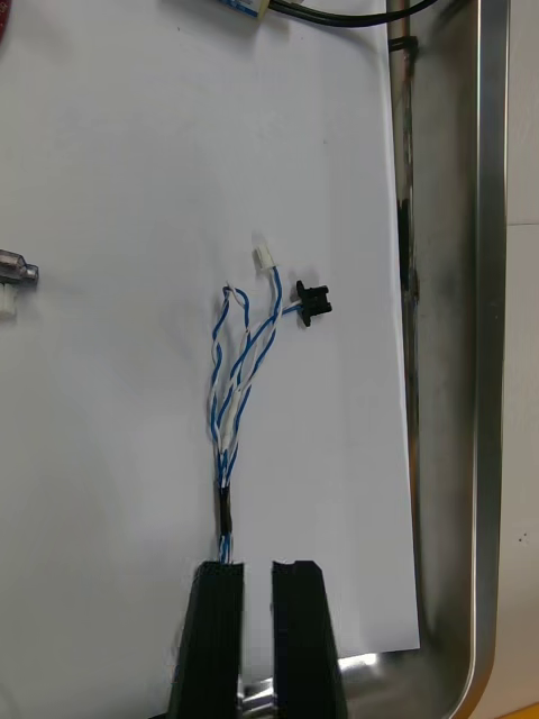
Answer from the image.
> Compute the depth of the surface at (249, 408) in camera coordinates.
Its depth is about 0.153 meters.
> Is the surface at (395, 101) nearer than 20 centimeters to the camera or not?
Yes.
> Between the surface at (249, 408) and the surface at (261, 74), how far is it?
Best guess: 0.106 meters.
